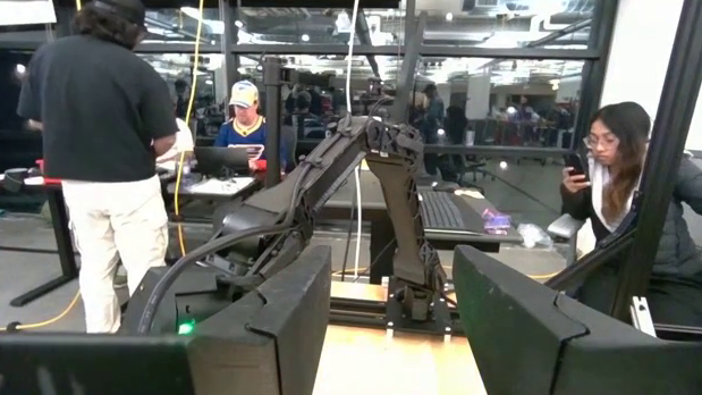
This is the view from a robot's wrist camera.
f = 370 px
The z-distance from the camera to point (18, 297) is 229 centimetres.
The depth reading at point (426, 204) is 127 centimetres.
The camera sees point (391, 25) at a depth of 336 centimetres.
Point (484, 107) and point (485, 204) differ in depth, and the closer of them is point (485, 204).
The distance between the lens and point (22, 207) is 368 centimetres.
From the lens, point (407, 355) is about 64 centimetres away.
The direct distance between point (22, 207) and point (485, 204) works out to 448 centimetres.
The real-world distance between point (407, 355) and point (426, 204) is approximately 70 centimetres.
